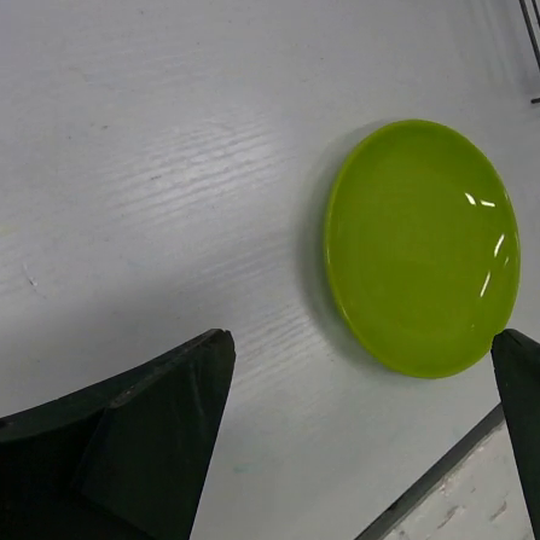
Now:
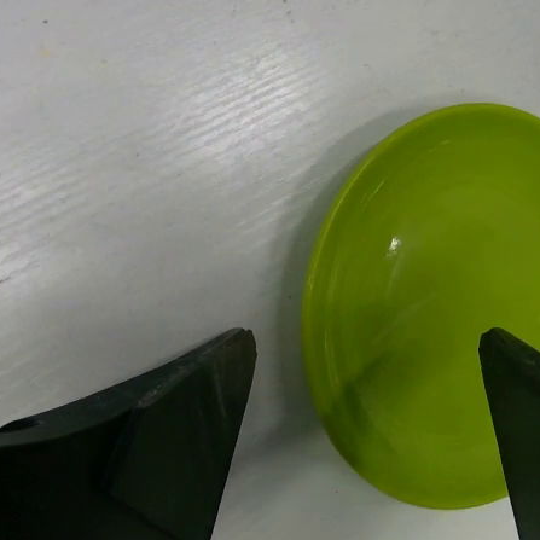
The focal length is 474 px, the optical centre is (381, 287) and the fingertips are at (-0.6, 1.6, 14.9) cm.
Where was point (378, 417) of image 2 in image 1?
[371, 318]
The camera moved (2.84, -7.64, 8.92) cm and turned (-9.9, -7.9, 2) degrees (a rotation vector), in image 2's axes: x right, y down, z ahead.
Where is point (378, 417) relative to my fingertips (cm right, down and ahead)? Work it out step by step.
In image 1: (371, 318)
Lens distortion: small
Without the rotation = (371, 318) rotated by (9.9, 7.9, -2) degrees = (437, 235)
Disparity in y = 235 - 417 = -182 px
Pixels from centre = 235 - 287 = -52 px
Depth = (focal length * move down - pixels from centre * move ahead) / disparity = (474 * (-7.64) - (-52) * 8.92) / (-182) = (-3621.36 - (-463.84)) / (-182) = -3157.52 / (-182) = 17.3 cm
Right of the camera = (x - centre x) * depth / focal length = (378 - 381) * 17.3 / 474 = -0.1 cm
Down from the camera = (y - centre y) * depth / focal length = (417 - 287) * 17.3 / 474 = 4.7 cm
Offset = (right, down, depth) - fingertips = (-0.1, 4.7, 17.3) - (-0.6, 1.6, 14.9) = (0.5, 3.1, 2.4) cm
Between the fingers? no
